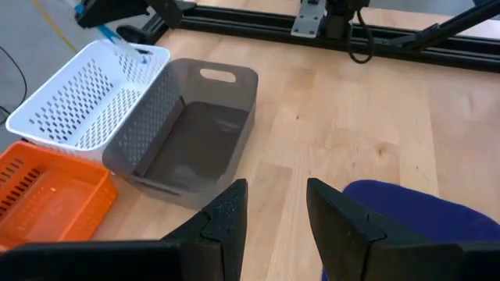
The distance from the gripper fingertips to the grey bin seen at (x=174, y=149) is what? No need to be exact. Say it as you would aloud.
twenty-nine centimetres

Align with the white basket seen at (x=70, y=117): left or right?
left

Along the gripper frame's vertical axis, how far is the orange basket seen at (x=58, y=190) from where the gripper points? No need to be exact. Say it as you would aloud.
down: twelve centimetres

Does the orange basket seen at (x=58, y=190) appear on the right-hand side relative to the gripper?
no

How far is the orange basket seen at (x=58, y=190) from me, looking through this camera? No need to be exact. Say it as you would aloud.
thirty-four centimetres

